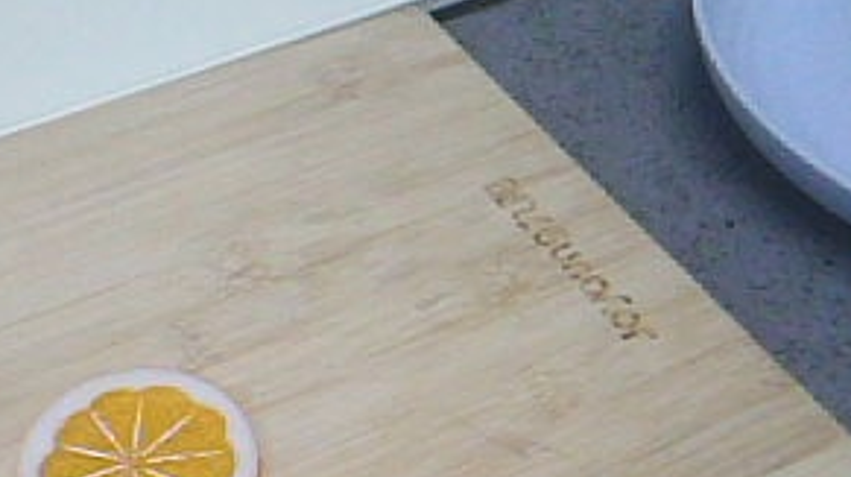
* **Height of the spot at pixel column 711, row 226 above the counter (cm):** 0
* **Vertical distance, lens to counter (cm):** 28
